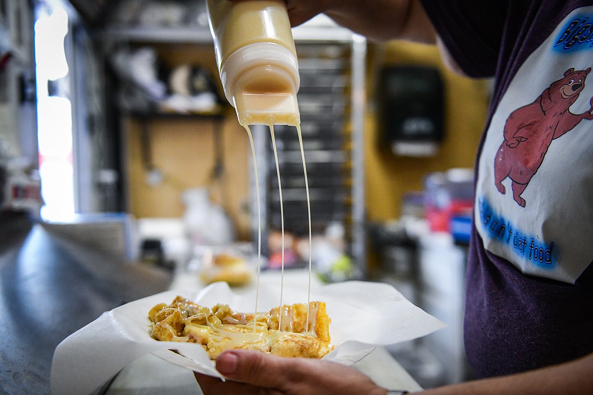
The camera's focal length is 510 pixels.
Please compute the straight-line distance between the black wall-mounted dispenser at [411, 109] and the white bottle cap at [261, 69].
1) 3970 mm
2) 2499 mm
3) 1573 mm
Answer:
3)
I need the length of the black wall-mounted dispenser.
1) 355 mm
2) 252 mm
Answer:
1)
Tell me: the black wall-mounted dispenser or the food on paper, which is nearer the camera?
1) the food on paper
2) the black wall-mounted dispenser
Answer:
1)
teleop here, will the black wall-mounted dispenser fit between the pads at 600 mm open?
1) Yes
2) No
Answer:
1)
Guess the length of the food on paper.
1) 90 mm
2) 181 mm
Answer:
2)
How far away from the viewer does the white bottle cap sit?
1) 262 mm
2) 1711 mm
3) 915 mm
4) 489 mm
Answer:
4)
